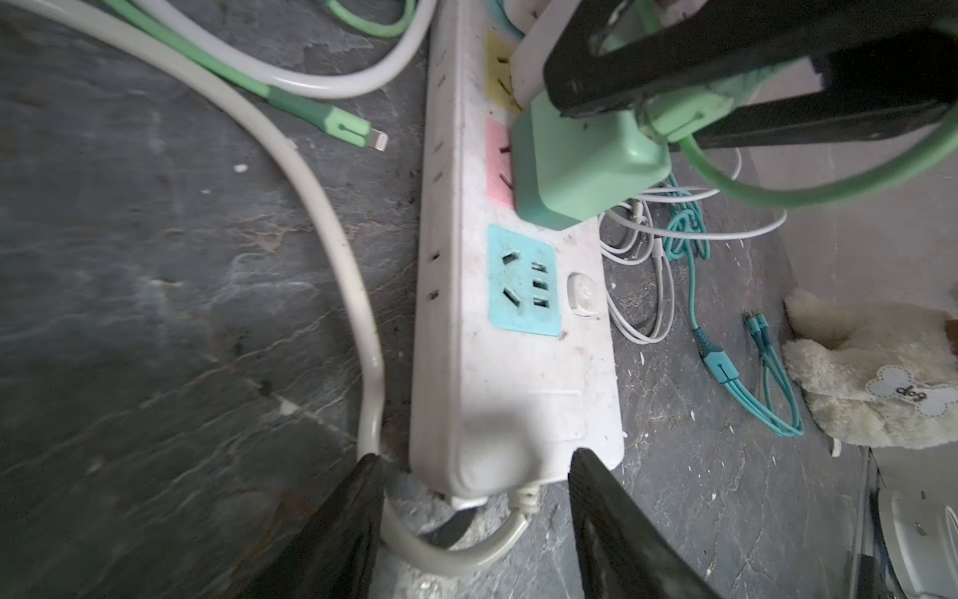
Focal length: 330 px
Gripper fixed: must the long white plastic power strip at pixel (517, 395) move left to align with it?
Answer: Yes.
As seen in the frame, should the long white plastic power strip at pixel (517, 395) be carried up or down to reach the mint-green cube charger plug at pixel (580, 170)?
Answer: Up.
The mint-green cube charger plug at pixel (580, 170) left of the jaws?
Answer: No.
Does a 30 mm forward stroke of the gripper leave the fingertips short of the long white plastic power strip at pixel (517, 395)?
Answer: No.
